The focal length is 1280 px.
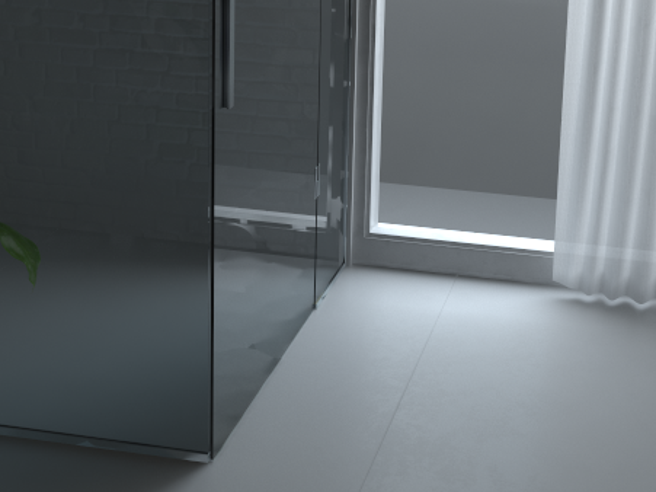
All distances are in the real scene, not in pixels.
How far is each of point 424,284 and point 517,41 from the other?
0.81 metres

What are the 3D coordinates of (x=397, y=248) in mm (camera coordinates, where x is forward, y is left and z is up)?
(4135, -222, -7)

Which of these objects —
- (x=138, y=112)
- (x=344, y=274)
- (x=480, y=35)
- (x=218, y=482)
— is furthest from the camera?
(x=344, y=274)

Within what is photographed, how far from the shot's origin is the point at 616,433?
3.23m

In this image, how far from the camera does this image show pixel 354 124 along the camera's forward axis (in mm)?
4005

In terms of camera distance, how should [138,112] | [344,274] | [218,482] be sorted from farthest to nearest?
1. [344,274]
2. [218,482]
3. [138,112]

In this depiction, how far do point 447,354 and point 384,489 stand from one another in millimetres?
679

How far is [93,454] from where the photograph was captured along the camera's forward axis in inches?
125

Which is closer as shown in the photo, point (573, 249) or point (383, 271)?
point (573, 249)

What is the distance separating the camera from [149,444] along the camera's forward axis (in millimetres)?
3158

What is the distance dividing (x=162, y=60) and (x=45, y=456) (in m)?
0.98

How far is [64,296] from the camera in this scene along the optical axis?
3.08m

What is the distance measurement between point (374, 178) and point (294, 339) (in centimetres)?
67

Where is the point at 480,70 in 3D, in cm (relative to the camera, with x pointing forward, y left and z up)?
(391, -47, 53)

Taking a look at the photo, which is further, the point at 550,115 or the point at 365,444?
the point at 550,115

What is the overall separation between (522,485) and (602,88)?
4.18ft

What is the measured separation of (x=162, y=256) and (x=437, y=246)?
52.3 inches

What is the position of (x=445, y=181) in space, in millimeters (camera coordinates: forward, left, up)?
(4072, -370, 200)

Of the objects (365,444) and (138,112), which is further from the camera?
(365,444)

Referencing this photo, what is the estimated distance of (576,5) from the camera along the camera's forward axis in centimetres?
364

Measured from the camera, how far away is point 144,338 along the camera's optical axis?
306 cm

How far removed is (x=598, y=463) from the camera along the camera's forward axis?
10.2ft

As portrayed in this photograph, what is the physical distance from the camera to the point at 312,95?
357 cm
